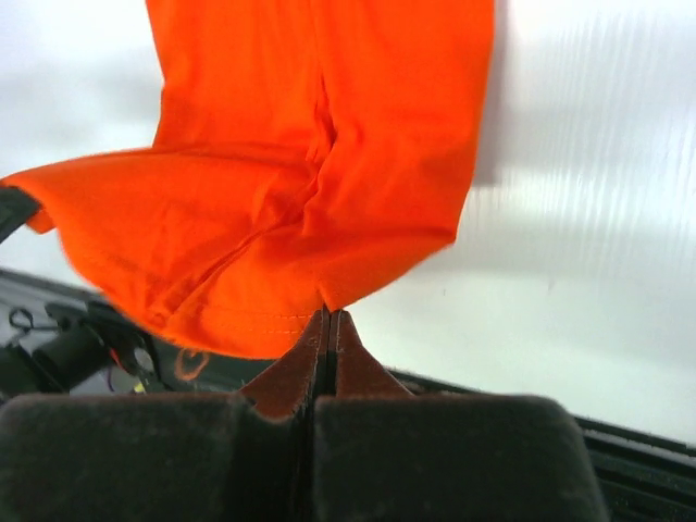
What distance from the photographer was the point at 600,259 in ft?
0.673

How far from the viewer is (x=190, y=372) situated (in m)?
0.428

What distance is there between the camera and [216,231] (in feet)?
0.734

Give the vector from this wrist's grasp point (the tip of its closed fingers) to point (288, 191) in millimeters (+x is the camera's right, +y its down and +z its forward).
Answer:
(-27, -57, 77)

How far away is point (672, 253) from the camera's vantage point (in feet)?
0.623

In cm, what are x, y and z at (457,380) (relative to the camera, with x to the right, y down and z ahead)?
(7.0, 7.7, 28.2)

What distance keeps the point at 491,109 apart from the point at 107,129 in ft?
0.965

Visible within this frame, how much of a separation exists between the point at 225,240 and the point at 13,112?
1.045 feet

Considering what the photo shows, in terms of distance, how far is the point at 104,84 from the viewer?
31.3 centimetres

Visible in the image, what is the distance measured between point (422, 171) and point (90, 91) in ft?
0.909

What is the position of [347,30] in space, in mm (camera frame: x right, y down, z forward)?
(-2, -111, 202)

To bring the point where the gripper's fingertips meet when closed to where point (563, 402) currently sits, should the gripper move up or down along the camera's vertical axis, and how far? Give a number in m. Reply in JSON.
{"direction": "down", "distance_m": 0.063}

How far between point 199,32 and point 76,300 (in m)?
0.382

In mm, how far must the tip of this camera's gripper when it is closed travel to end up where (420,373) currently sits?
165

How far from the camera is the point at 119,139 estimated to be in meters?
0.333

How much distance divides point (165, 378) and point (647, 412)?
431 millimetres

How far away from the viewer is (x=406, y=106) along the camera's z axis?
20.1 cm

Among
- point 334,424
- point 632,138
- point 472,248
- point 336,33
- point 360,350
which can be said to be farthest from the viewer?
point 472,248

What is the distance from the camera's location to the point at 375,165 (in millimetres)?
209

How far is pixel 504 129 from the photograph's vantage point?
0.200m

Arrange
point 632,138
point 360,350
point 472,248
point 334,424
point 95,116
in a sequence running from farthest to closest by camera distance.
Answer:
1. point 95,116
2. point 472,248
3. point 632,138
4. point 360,350
5. point 334,424

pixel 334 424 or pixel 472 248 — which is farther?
pixel 472 248

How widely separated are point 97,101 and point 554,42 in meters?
0.319

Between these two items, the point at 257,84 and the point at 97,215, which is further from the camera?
the point at 257,84

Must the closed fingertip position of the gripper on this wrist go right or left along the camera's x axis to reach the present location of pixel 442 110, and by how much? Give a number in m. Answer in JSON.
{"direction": "right", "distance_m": 0.048}

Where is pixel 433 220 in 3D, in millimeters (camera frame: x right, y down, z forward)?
(41, -21, 212)

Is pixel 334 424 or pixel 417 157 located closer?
pixel 334 424
